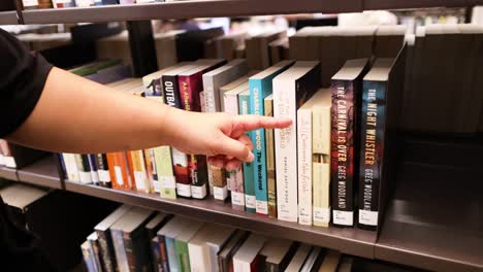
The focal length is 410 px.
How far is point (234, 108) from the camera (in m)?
0.95
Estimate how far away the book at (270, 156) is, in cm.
88.7
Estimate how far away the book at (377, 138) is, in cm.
78.3
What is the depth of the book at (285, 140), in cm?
85.0
